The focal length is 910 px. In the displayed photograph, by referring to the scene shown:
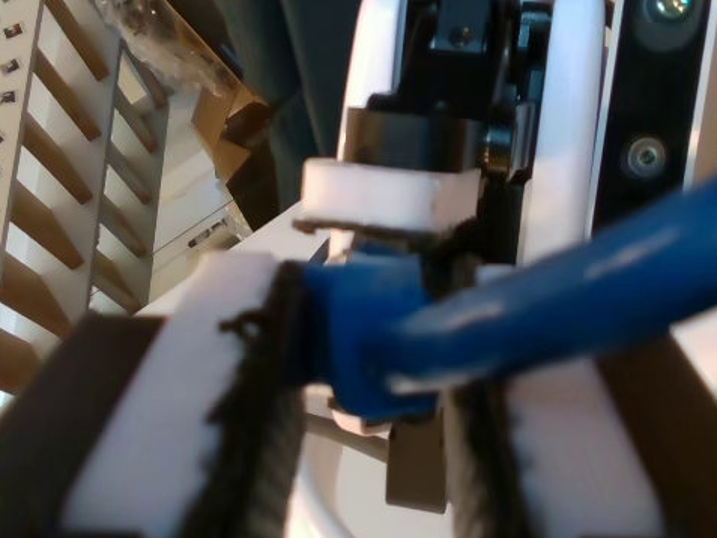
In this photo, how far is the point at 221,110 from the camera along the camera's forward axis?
3738 millimetres

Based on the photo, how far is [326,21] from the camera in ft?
6.605

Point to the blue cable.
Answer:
[633, 265]

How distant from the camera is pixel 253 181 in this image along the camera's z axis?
12.120 ft

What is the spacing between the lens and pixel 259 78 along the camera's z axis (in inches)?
85.81

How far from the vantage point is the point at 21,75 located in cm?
284.3
